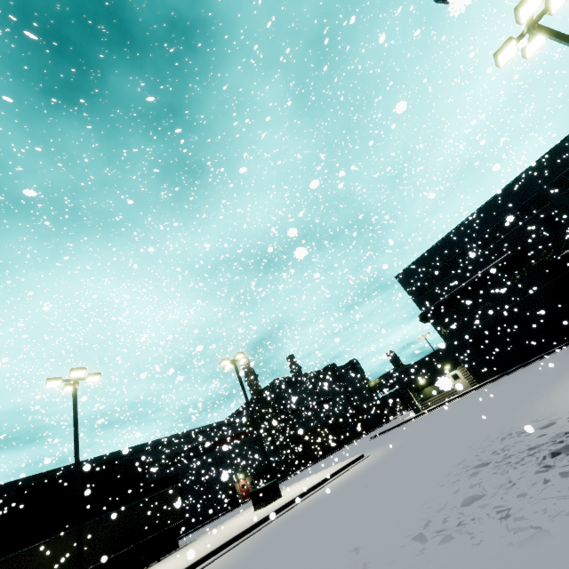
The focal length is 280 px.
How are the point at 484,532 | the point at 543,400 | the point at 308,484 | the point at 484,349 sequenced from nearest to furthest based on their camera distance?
the point at 484,532
the point at 543,400
the point at 308,484
the point at 484,349

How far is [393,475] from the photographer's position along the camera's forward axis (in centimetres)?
950

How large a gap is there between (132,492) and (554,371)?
31.5 meters

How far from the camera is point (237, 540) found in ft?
38.3

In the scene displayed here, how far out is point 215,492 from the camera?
37.8 meters

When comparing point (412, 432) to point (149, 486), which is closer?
point (412, 432)

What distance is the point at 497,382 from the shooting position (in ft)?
80.5

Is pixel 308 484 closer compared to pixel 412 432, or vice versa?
pixel 308 484

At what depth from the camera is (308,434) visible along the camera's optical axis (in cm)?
5369

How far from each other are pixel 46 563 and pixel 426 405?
3494 cm

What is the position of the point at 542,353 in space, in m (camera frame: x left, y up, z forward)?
(-24.54, -6.55, 27.03)

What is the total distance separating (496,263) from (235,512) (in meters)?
37.9

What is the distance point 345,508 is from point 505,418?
6.01 meters

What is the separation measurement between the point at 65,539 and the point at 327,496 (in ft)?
58.0

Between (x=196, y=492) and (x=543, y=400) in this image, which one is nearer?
(x=543, y=400)

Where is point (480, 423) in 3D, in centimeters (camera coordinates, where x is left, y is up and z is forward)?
(-734, -521, 1065)

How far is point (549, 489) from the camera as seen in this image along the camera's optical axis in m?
3.79

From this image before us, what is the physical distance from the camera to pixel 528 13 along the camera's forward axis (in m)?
9.33

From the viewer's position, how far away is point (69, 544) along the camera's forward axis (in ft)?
57.4

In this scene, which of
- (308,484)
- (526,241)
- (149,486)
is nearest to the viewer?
(308,484)

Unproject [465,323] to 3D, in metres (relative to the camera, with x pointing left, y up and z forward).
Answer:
(-19.99, -4.27, 31.44)

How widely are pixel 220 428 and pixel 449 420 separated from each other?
1450 inches

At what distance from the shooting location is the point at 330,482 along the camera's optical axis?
15.6 m
